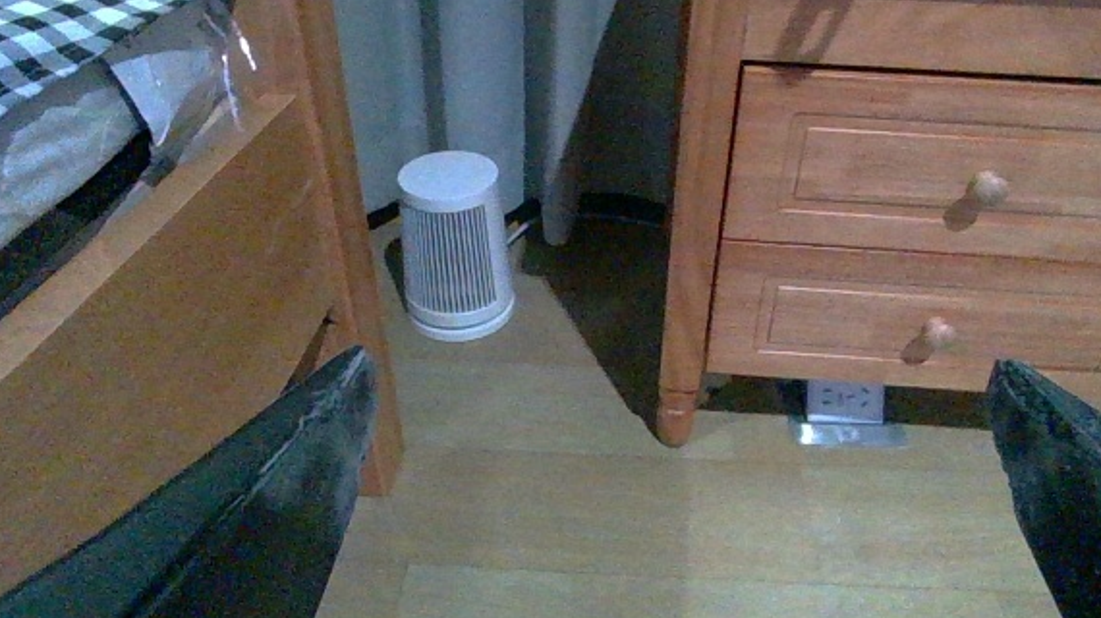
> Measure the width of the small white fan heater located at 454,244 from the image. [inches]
The true width of the small white fan heater located at 454,244 is 5.0 in.
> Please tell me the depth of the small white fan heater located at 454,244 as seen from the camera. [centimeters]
The small white fan heater located at 454,244 sits 86.5 cm from the camera.
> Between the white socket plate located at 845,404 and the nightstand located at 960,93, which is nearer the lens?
Of the nightstand located at 960,93 and the white socket plate located at 845,404, the lower depth value goes to the nightstand.
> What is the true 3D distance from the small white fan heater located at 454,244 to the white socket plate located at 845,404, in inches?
As the crow flies, the small white fan heater located at 454,244 to the white socket plate located at 845,404 is 18.2 in.
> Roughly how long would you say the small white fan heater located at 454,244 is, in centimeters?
The longest side of the small white fan heater located at 454,244 is approximately 22.4 cm.
